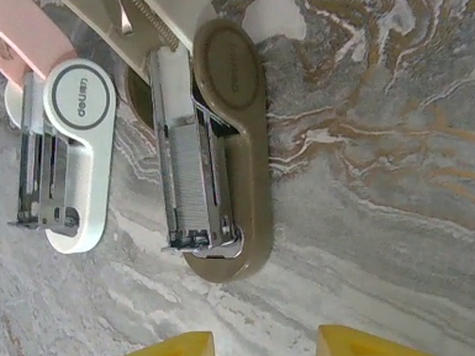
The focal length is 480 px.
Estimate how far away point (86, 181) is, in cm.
16.2
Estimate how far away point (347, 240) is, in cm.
11.4
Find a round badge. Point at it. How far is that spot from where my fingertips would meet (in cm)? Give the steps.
Where the fingertips would meet: pixel (266, 351), depth ≈ 9.3 cm
Round badge: pixel (79, 95), depth ≈ 15.4 cm
Forward = object depth − fingertip depth = 15.4 − 9.3 = 6.1 cm
Right of the fingertips ≈ -5.9 cm
Down from the fingertips ≈ -5.9 cm
Distance = √(forward² + right² + down²) = √(6.1² + (-5.9)² + (-5.9)²) = 10.3 cm
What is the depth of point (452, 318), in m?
0.099
